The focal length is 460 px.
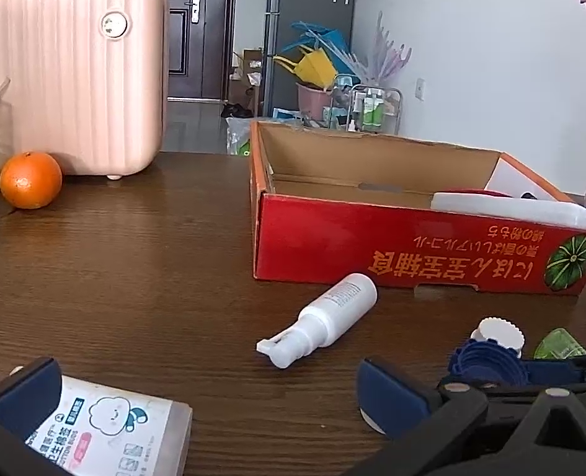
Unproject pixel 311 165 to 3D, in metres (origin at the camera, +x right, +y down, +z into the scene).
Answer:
(0.023, -0.086, 0.545)

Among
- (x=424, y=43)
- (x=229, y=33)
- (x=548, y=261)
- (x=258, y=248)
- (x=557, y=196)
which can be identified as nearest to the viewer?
(x=258, y=248)

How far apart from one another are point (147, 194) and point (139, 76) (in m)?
0.125

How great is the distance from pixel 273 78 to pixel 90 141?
105.35 inches

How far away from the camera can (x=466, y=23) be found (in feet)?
4.815

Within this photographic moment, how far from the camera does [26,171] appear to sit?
385 mm

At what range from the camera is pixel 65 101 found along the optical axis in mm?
428

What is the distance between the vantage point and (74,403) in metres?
0.166

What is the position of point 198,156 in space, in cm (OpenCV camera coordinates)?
(-12.1, -10.7, 59.0)

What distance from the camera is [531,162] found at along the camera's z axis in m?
1.163

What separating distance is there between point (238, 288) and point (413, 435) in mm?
268

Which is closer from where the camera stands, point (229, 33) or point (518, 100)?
point (518, 100)

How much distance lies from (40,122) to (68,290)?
23.2cm

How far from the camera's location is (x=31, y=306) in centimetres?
28.1

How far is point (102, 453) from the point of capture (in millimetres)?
149

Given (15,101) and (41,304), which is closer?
(41,304)

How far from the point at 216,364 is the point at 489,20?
1.499m

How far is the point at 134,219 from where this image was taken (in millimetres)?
416

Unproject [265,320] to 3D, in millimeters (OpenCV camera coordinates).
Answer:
(-18, 55, 308)

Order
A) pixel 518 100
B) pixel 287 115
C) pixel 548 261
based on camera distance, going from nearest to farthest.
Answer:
1. pixel 548 261
2. pixel 518 100
3. pixel 287 115

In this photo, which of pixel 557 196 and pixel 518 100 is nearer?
pixel 557 196

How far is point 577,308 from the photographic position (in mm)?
374

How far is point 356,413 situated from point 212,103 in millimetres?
4476
